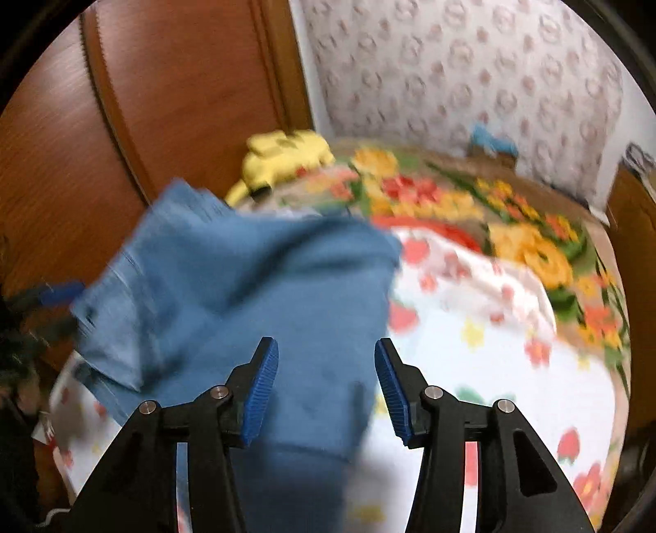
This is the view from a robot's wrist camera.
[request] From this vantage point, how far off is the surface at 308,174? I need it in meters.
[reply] 0.902 m
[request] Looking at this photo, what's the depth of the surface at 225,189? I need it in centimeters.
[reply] 84.3 cm
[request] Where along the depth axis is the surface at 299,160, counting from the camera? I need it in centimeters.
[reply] 87.5 cm
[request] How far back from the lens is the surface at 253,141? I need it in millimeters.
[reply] 853 mm
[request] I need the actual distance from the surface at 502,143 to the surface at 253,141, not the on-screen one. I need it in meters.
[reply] 1.464 m
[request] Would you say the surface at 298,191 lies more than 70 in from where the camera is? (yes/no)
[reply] no
